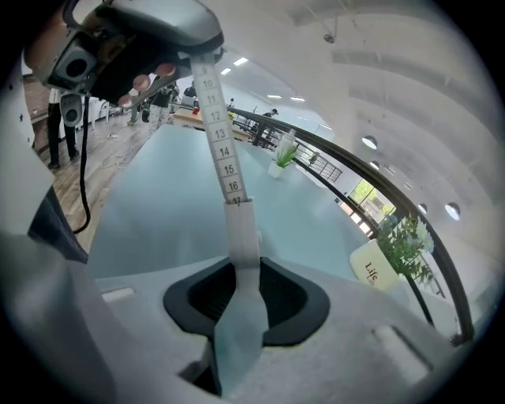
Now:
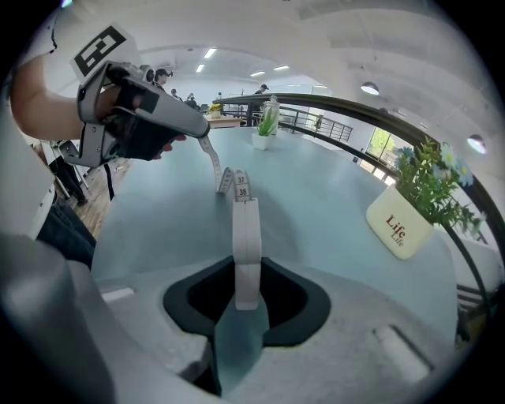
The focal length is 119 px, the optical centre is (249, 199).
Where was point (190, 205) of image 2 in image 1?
[218, 220]
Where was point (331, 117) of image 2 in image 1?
[326, 158]
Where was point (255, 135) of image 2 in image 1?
[273, 163]
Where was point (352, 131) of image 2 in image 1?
[341, 174]
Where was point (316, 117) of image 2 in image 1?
[313, 153]
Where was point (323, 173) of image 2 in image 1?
[320, 215]
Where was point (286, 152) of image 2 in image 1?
[292, 186]
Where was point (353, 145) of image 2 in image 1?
[339, 187]
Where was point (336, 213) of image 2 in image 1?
[329, 252]
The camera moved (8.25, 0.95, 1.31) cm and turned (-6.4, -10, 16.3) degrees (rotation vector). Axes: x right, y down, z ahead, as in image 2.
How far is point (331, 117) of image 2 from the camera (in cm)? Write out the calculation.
Same point in image 1: (326, 158)
Lens distortion: too large to triangulate
Depth ≈ 373.1 cm
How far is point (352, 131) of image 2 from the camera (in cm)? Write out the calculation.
Same point in image 1: (341, 174)
Lens distortion: too large to triangulate
Depth ≈ 411.2 cm
